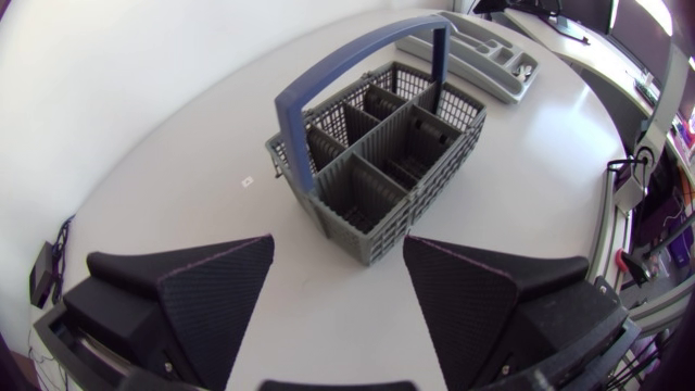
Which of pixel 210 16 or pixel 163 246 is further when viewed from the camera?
pixel 210 16

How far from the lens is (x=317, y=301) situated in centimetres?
26.4

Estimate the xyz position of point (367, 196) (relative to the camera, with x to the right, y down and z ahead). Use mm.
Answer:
(32, 20, 262)

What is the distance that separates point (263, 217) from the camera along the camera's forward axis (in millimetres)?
338

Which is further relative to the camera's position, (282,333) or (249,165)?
(249,165)

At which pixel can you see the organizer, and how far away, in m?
(491, 43), 0.497 m

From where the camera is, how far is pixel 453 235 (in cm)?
28.6

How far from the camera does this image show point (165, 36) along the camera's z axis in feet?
1.357

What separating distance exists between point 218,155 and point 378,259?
33.7 cm

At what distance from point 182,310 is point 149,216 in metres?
0.448

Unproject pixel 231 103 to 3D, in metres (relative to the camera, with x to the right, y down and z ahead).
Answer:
(-0.244, -0.170, 0.515)

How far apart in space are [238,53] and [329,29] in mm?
298

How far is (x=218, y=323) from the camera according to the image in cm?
6.4

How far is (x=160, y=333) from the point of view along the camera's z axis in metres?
0.039

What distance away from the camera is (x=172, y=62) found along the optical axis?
46.8 centimetres

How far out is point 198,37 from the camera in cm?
47.8

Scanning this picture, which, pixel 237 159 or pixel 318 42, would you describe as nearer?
pixel 237 159

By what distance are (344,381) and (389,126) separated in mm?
295
